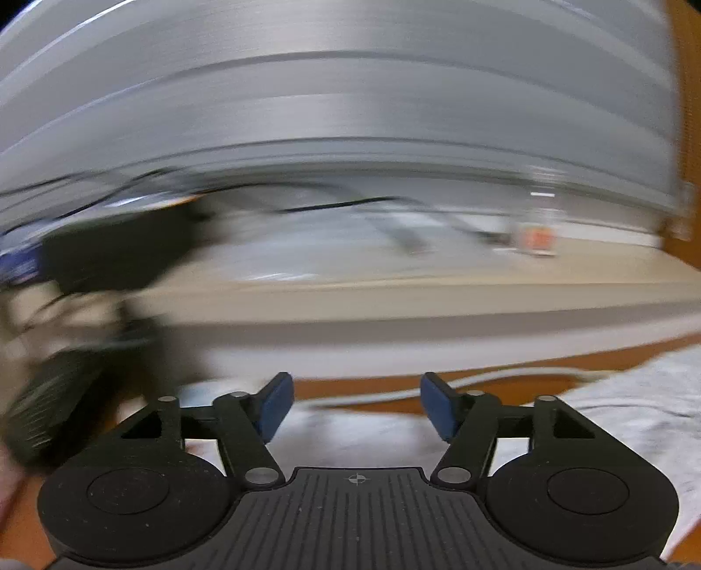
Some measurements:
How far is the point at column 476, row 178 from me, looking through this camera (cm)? around 30.0 cm
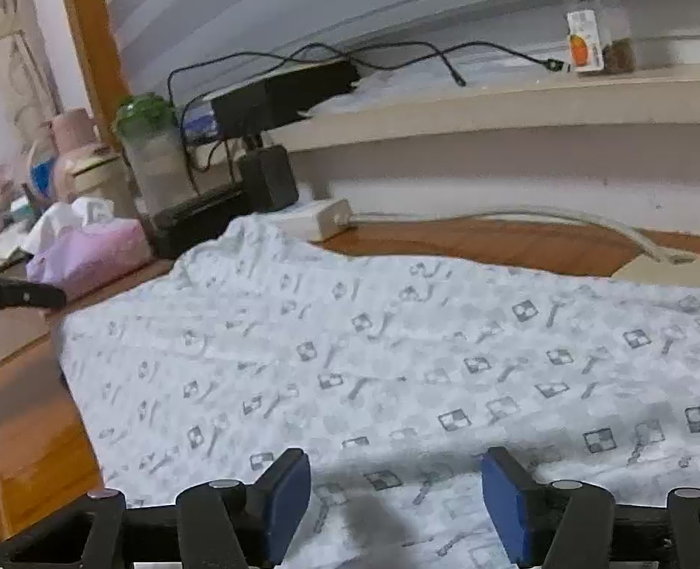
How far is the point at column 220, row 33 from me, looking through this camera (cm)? around 78.1 cm
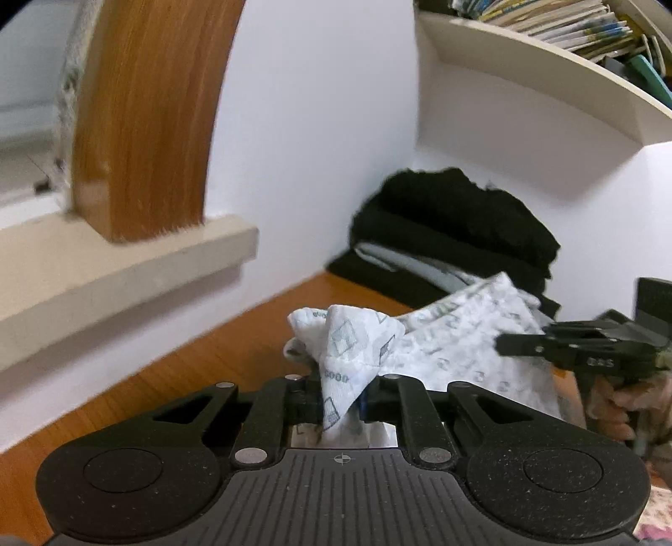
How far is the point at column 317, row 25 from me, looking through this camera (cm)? around 23.2 cm
